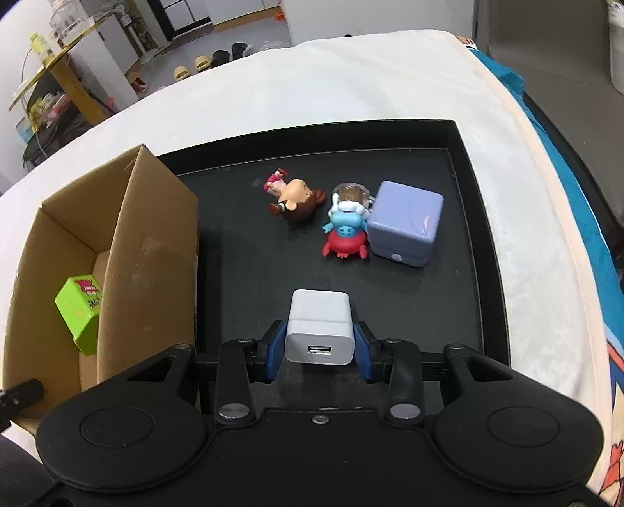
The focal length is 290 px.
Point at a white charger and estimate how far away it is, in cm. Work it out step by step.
Pixel: (320, 328)
Endpoints: (287, 325), (353, 330)
Apparent size = √((353 - 287)² + (330 - 325)²) = 66 px
Physical size ≈ 2.9 cm
Distance = focal length × physical size / apparent size = 290 × 2.9 / 66 = 12.7 cm
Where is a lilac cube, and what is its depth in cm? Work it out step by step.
Pixel: (405, 224)
Endpoints: (369, 215), (437, 233)
Apparent size = √((437 - 369)² + (233 - 215)²) = 70 px
Physical size ≈ 4.0 cm
Distance = focal length × physical size / apparent size = 290 × 4.0 / 70 = 16.6 cm
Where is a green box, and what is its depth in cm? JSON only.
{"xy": [80, 310], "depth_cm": 15.2}
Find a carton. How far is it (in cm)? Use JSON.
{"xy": [156, 250], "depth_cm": 14.5}
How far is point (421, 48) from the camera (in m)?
0.306
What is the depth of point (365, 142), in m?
0.232
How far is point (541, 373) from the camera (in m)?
0.130
